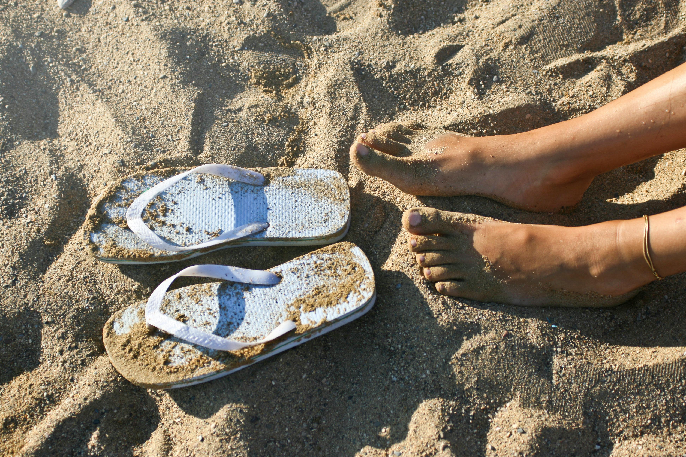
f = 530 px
Is the flip flop y-strap seen at (199,334) out past 71 cm from the camera? No.
From where this photo was taken, how far away is point (298,375)? 51.0 cm.
How far is the flip flop y-strap seen at (199,334) located from the white flip flop seen at (237,316)? 4.4 cm.
How far is the white flip flop seen at (237,316) from where the picture was taken? 53.1 cm.
Does point (251,30) lie farther from the camera than point (681,137)? Yes.
What's the range from the camera to the thin gold ankle chain seen at (645,248)? 46.5 cm.
Length of the straight line joining point (681,137) and the thin gold ankle chain seen at (645,248)? 12.2 cm.
I'm checking: point (565,271) further than 100 cm from the camera? No.
